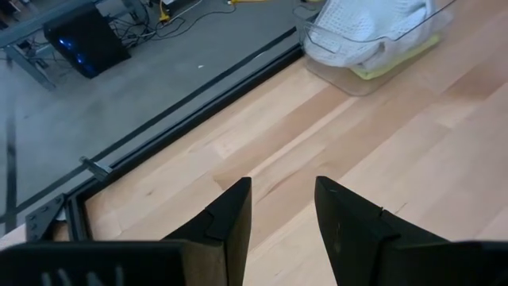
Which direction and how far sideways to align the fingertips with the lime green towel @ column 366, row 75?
Right: 16.9 centimetres
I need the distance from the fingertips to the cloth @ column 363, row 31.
Approx. 42.2 centimetres
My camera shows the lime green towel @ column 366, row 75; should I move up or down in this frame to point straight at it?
Up
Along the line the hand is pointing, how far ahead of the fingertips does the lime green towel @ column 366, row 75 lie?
Approx. 33.9 centimetres
